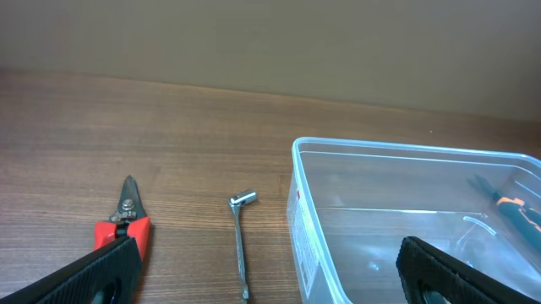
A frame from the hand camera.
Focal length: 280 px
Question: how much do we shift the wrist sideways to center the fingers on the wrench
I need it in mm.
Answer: left by 33 millimeters

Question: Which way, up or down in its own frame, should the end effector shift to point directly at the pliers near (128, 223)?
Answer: down

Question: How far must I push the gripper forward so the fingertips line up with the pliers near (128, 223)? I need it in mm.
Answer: 144 millimeters

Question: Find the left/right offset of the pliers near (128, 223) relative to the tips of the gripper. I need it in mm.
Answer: left by 143 millimeters

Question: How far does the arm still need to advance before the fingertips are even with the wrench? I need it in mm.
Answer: 197 millimeters

